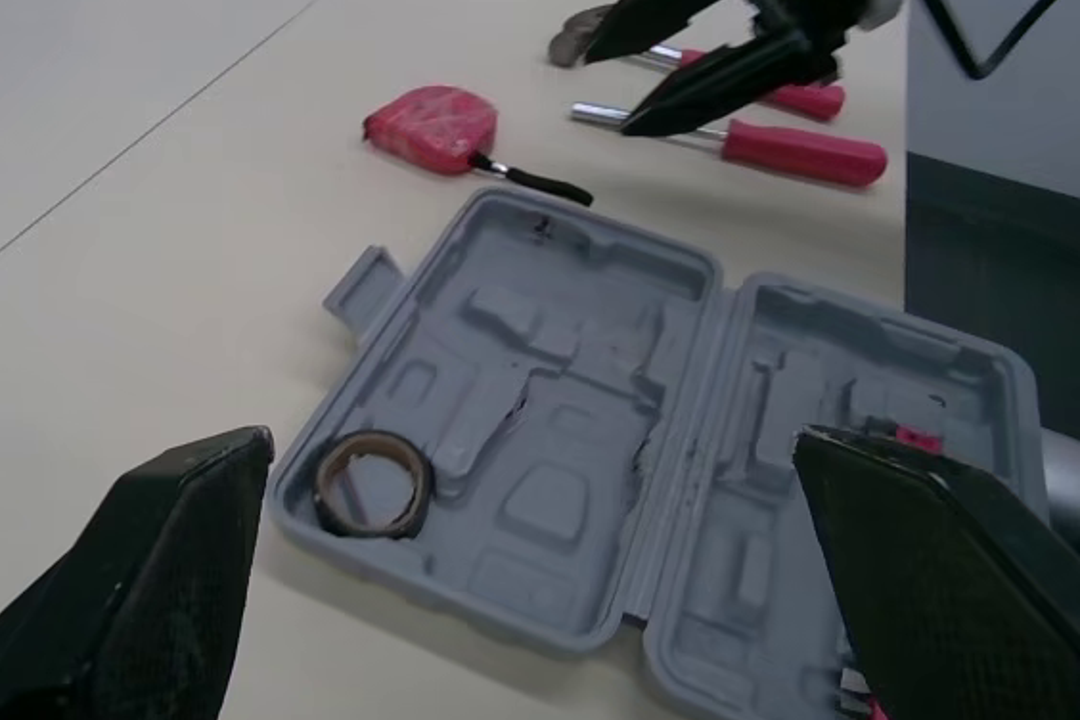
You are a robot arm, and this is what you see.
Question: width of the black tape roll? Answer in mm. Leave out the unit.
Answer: 39

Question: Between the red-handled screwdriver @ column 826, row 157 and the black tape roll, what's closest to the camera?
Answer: black tape roll

